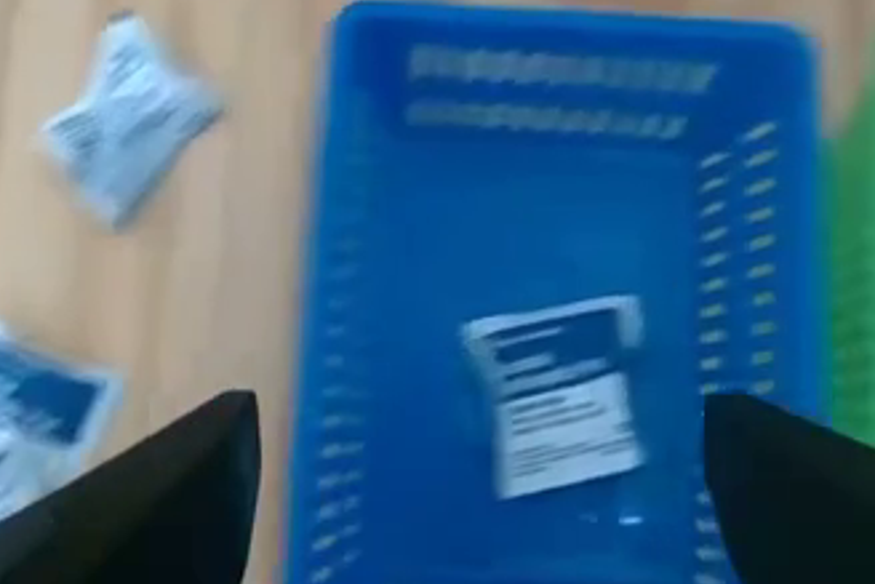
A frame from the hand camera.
1. If the alcohol pad packet located at (x=550, y=356) were nudged slightly to the right from the camera's view, would the alcohol pad packet located at (x=550, y=356) and the white packet located at (x=118, y=140) end up closer together or further apart?
further apart
2. Sorting by position in the frame with the highest in the image listed first, which of the alcohol pad packet located at (x=550, y=356) or the white packet located at (x=118, y=140) comes first?
the white packet
